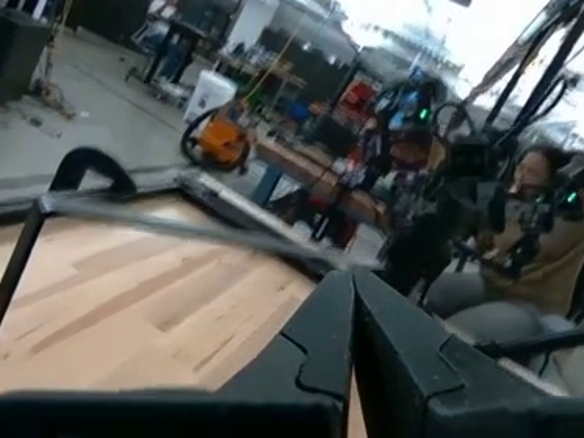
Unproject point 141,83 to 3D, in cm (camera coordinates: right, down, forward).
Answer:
(-169.1, -153.0, 572.8)

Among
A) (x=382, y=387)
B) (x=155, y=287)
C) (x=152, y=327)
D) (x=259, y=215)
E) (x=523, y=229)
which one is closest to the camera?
(x=382, y=387)

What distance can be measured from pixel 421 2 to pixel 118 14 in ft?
10.872

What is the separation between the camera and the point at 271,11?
5405 mm

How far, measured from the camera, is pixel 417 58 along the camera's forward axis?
5.261 meters

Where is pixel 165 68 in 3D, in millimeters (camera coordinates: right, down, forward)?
(-1419, -1697, 5685)

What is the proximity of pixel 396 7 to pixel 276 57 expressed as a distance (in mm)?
1368

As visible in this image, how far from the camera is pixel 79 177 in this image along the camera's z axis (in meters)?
0.682

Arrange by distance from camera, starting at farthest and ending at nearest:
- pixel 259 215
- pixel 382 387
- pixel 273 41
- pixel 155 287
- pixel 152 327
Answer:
1. pixel 273 41
2. pixel 259 215
3. pixel 155 287
4. pixel 152 327
5. pixel 382 387

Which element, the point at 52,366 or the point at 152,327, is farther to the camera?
the point at 152,327

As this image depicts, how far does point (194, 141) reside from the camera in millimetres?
4822

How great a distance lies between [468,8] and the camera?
5054 mm

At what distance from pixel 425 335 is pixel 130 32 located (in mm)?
6222

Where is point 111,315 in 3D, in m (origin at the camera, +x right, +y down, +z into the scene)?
(-0.158, 0.084, 0.453)

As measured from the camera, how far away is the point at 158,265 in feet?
1.913

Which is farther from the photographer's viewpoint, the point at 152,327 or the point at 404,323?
the point at 152,327

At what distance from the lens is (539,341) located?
29.11 inches

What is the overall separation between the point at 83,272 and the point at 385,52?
527.7cm

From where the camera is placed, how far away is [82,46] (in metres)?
5.615

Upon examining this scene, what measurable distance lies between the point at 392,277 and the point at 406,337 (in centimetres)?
68.9

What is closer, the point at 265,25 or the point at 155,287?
the point at 155,287

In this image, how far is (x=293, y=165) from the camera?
6.202ft

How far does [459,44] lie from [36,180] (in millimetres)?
4218
